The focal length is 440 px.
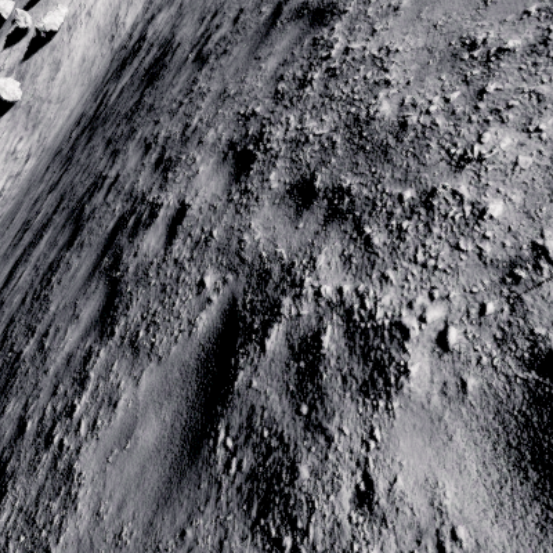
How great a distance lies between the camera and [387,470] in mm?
1772

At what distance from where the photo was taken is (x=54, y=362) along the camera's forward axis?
16.8 ft

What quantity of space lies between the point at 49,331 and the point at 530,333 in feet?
19.4

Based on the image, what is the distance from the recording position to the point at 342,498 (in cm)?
184

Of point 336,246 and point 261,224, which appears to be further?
point 261,224

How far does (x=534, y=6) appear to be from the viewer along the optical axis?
2.57m

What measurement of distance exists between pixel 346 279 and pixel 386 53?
217 cm

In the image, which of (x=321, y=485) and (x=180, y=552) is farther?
(x=180, y=552)

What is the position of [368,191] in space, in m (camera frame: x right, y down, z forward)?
(0.58, -0.54, 2.74)

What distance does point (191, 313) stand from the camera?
3.49 meters

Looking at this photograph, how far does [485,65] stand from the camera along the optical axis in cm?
260

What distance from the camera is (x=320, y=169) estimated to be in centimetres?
327

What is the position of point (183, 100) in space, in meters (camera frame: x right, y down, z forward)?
(-1.68, -3.20, 7.86)

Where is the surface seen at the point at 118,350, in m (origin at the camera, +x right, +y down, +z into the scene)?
(-1.44, 0.66, 4.09)

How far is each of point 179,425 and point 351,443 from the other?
1315mm

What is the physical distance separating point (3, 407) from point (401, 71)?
5.85m

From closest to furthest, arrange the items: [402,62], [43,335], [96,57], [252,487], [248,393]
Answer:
1. [252,487]
2. [248,393]
3. [402,62]
4. [43,335]
5. [96,57]

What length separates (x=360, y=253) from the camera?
2506 mm

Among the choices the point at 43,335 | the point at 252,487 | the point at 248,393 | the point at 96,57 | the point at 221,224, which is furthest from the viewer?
the point at 96,57

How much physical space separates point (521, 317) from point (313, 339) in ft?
3.42

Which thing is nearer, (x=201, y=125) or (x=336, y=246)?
(x=336, y=246)

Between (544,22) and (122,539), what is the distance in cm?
384

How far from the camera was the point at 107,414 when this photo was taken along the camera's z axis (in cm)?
359
